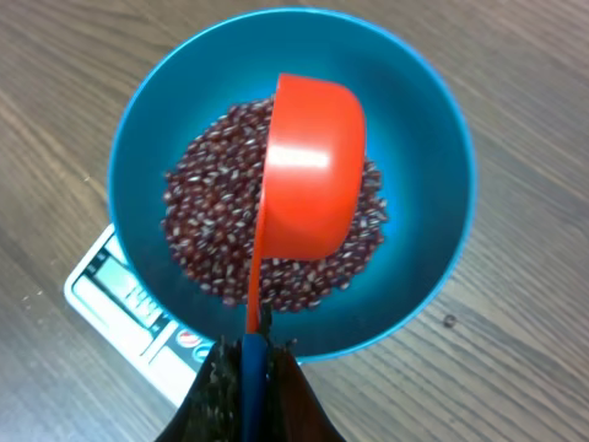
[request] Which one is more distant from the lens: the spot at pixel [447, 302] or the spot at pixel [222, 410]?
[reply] the spot at pixel [447, 302]
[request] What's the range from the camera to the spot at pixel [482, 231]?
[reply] 28.4 cm
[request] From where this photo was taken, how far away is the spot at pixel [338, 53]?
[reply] 21.3 cm
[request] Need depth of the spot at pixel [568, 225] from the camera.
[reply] 28.6 cm
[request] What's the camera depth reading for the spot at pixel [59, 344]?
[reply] 26.2 cm
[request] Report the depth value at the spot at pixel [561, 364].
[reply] 27.0 cm
